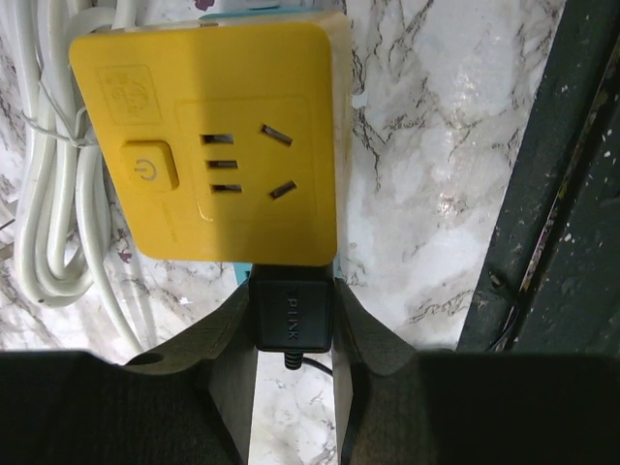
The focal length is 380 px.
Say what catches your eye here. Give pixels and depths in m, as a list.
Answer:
- yellow socket block [208,144]: 0.088 m

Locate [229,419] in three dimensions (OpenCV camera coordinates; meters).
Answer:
(-0.019, 0.042, 0.087)

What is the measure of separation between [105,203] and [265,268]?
127 millimetres

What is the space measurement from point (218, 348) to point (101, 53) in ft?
0.22

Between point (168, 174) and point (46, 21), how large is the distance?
98mm

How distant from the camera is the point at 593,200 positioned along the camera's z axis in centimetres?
17.8

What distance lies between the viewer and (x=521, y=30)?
145 mm

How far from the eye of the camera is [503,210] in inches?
7.73

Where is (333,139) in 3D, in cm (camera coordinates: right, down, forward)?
(0.5, -2.2, 8.5)

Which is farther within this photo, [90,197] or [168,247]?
[90,197]

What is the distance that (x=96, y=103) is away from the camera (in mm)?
86

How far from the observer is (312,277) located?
11.9 centimetres

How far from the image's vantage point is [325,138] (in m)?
0.08

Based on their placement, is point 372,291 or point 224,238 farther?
point 372,291

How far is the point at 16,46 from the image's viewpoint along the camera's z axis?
0.454 feet

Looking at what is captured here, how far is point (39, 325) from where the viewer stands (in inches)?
11.11

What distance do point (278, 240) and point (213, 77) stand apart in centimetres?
4.2

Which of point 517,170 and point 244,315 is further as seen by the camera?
point 517,170
